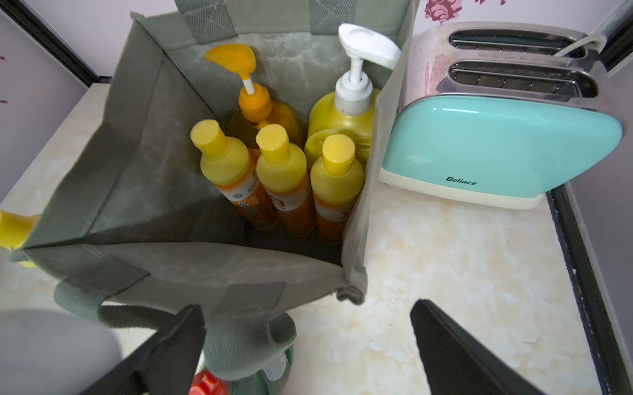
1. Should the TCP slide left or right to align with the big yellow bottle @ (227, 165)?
The lateral correction needed for the big yellow bottle @ (227, 165) is to the left.
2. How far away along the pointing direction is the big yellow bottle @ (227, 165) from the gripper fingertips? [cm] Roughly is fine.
Counting only the direction the gripper points, the big yellow bottle @ (227, 165) is ahead of the jaw tips by 16cm.
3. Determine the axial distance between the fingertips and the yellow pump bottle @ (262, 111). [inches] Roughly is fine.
The axial distance from the jaws to the yellow pump bottle @ (262, 111) is 8in.
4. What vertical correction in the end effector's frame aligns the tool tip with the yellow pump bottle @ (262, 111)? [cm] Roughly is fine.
The up/down move of the end effector in its own frame that lines it up with the yellow pump bottle @ (262, 111) is 5cm up.
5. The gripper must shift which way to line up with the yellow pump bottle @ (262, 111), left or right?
Relative to the end effector, the yellow pump bottle @ (262, 111) falls on the left.
